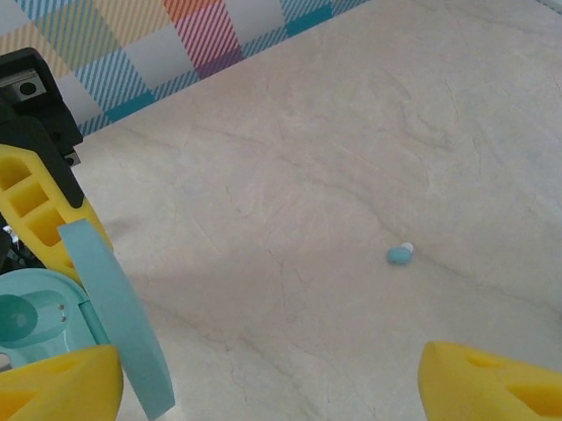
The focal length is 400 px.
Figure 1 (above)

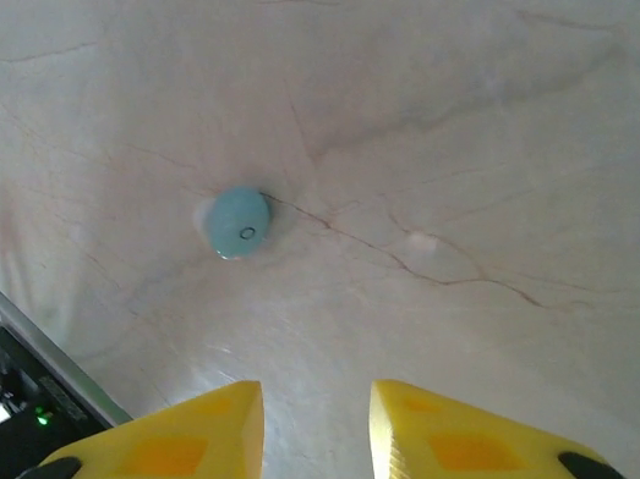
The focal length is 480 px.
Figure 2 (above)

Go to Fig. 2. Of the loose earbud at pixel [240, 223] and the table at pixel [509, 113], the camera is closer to the table.
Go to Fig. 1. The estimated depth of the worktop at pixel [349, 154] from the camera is 49.1 centimeters.
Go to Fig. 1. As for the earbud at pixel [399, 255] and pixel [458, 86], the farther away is pixel [458, 86].
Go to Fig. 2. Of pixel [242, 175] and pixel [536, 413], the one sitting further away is pixel [242, 175].
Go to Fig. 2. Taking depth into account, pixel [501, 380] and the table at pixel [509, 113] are 5.8 centimeters apart.
